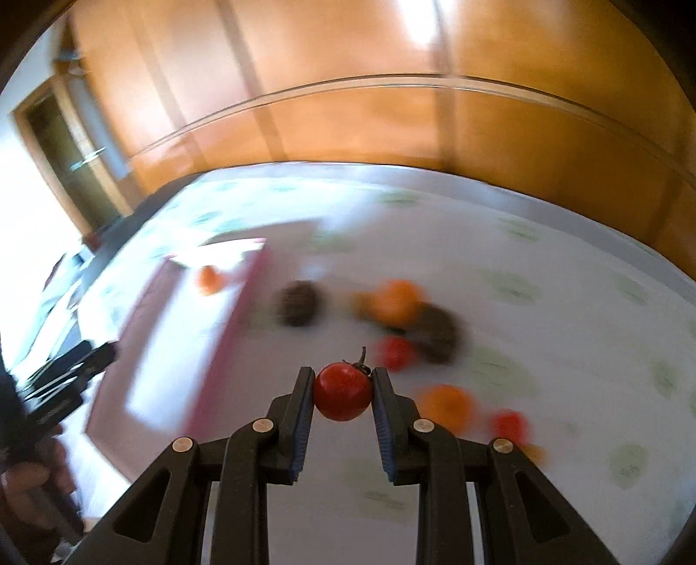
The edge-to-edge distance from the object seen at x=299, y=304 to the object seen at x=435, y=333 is 8.1 cm.
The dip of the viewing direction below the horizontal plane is 48 degrees.
